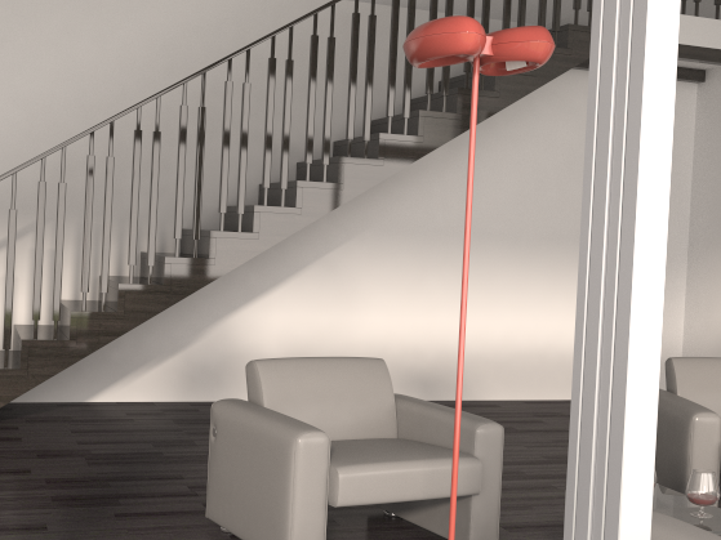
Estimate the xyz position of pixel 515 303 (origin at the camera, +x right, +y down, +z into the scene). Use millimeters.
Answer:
(1235, 267, 9077)

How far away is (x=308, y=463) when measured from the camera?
13.7 feet

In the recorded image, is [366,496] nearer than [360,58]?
Yes

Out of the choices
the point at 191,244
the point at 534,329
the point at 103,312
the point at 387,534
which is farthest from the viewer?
the point at 534,329

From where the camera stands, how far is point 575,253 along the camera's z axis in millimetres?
9240

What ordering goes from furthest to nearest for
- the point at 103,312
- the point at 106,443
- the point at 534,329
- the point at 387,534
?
the point at 534,329
the point at 103,312
the point at 106,443
the point at 387,534

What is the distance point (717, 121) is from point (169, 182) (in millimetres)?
4467

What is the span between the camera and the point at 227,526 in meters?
4.65

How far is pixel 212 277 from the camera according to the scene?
286 inches

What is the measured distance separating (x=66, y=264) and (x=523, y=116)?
3.68m

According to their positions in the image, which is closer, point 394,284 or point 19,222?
point 19,222

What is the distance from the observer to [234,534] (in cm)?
460

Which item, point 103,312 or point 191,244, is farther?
point 191,244

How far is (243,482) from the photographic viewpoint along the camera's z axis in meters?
4.51

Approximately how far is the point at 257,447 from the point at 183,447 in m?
2.24

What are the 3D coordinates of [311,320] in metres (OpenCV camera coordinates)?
(-0.36, 0.37, 8.53)

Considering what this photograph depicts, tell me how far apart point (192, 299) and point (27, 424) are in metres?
1.62

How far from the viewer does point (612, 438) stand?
65.7 inches

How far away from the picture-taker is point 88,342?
23.1ft

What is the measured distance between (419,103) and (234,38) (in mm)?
1425

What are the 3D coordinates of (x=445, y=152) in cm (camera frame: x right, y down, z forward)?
(66, -91, 882)

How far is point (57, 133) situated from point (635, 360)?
6.78m

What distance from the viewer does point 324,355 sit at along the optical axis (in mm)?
8574
